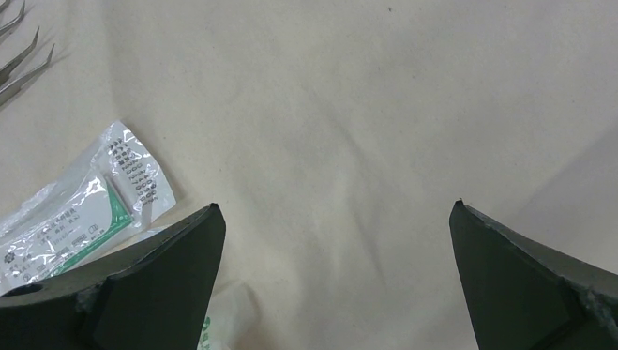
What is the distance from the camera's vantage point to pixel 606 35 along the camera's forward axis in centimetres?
22.3

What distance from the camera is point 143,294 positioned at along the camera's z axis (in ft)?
0.30

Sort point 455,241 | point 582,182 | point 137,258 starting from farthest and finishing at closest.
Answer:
1. point 582,182
2. point 455,241
3. point 137,258

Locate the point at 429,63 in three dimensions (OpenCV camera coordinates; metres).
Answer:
(0.070, -0.065, 0.231)

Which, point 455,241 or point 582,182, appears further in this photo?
point 582,182

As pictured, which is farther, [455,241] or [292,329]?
[292,329]

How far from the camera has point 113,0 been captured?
24.5cm

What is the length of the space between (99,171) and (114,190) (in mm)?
14

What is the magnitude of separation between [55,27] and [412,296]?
0.26m

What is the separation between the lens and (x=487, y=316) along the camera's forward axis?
111mm

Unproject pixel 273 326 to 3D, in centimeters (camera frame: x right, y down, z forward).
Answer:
(-2.0, 8.7, 23.7)

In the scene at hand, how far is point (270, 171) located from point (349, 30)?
9.4 centimetres

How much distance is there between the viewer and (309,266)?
0.774ft

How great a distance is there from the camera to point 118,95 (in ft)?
0.80

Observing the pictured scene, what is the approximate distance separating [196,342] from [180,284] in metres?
0.03

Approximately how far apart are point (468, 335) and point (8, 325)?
0.23m

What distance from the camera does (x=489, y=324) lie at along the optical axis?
10.9 cm

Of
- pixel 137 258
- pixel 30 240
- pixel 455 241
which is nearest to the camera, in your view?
pixel 137 258

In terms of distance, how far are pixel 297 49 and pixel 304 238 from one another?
0.11 meters

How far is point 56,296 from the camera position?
7.2 centimetres

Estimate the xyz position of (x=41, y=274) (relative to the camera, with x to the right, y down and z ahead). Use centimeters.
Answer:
(-15.2, 5.7, 24.4)

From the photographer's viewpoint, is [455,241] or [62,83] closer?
[455,241]

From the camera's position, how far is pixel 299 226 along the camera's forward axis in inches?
9.30
